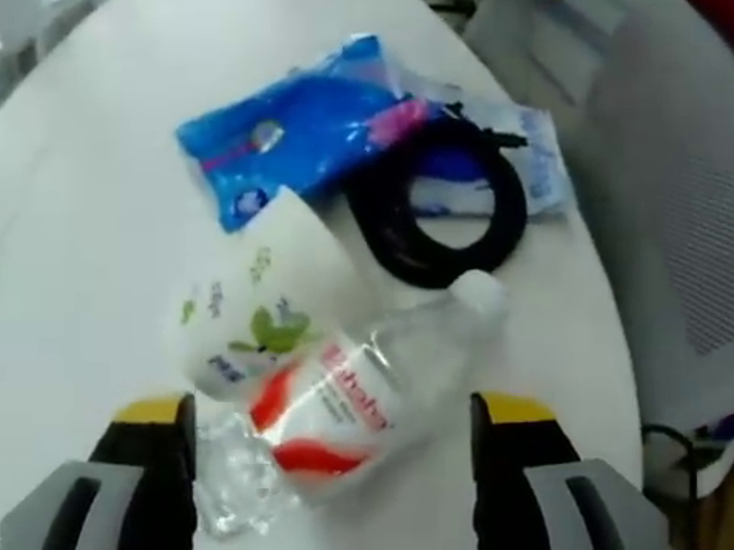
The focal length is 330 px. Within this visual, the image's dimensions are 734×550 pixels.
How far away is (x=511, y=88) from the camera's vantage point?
274 millimetres

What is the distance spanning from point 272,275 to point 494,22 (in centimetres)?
35.8

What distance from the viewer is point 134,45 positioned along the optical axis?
1.160 ft

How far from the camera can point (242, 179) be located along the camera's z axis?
6.59 inches

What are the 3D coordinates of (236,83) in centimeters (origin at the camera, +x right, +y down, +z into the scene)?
(-12.3, -18.6, 26.0)

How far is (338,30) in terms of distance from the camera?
0.303m

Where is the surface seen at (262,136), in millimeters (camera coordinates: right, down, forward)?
(-58, -79, 168)

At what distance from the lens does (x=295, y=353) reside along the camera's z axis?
11.5 cm

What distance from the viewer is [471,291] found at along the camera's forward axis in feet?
0.452

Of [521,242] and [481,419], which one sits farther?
[521,242]

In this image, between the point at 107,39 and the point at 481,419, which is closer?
the point at 481,419

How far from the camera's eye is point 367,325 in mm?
121

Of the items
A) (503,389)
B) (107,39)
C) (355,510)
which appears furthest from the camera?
(107,39)

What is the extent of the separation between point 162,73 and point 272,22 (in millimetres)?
160

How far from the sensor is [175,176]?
0.697 feet

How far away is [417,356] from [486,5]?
376 millimetres

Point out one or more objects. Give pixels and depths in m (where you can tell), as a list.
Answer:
- crushed clear bottle (321,413)
- clear plastic bag (534,160)
- blue packet (303,136): 0.168 m
- white pouch (249,301): 0.111 m
- white table (56,236): 0.192 m
- black cable coil (434,213)

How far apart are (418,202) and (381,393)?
0.403 ft
